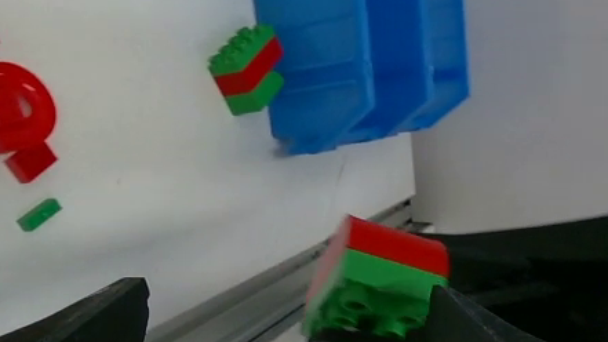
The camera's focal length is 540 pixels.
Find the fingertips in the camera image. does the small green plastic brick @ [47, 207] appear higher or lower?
Higher
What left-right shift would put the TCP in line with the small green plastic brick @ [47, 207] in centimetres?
Left: 14.8 cm
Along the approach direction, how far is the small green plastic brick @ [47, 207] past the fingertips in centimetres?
13.0 cm
